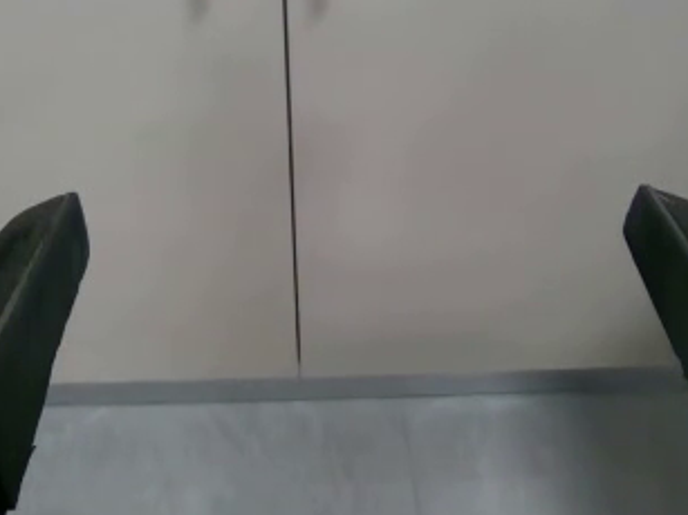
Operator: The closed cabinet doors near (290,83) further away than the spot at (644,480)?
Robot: no
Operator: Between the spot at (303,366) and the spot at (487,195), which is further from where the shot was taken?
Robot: the spot at (303,366)
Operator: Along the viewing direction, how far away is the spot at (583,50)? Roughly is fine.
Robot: 56 centimeters
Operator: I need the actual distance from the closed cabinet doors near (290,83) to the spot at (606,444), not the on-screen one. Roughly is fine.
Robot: 61 centimeters
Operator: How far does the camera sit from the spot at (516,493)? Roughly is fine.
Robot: 86 centimeters
